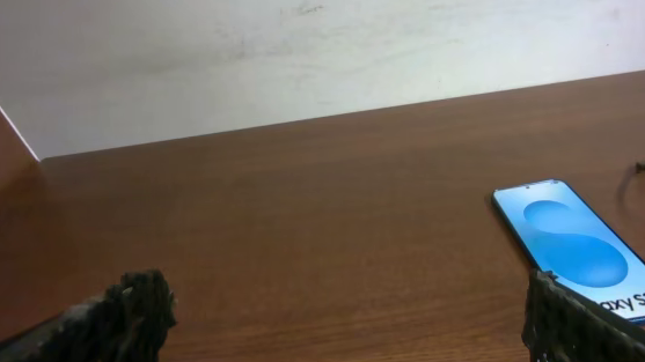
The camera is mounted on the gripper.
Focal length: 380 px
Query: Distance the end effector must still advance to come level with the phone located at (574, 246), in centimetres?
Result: 17 centimetres
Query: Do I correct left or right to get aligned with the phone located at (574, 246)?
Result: right
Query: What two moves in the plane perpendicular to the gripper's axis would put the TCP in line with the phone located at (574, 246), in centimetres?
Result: right by 18 centimetres, down by 13 centimetres
